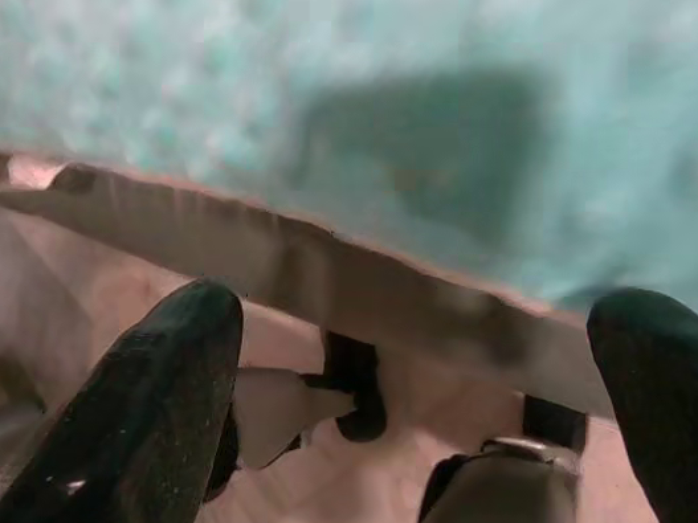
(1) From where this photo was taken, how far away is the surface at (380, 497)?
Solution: The surface at (380, 497) sits 72.5 centimetres from the camera.
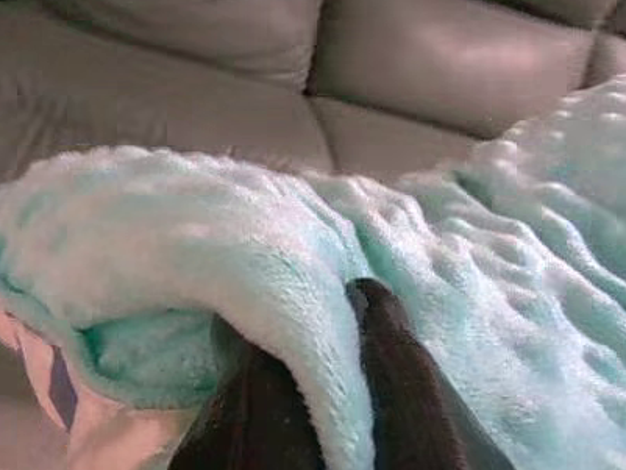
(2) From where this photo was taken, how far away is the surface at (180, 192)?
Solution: The surface at (180, 192) sits 10.8 centimetres from the camera.
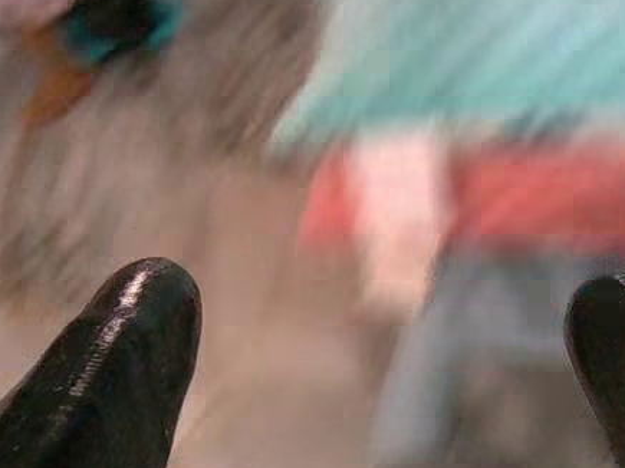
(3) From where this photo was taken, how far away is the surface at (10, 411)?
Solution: The surface at (10, 411) sits 6.4 centimetres from the camera.
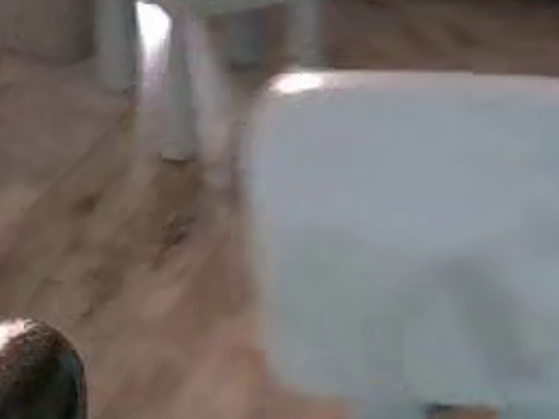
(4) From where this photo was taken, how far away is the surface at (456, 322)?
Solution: The surface at (456, 322) sits 48.6 centimetres from the camera.
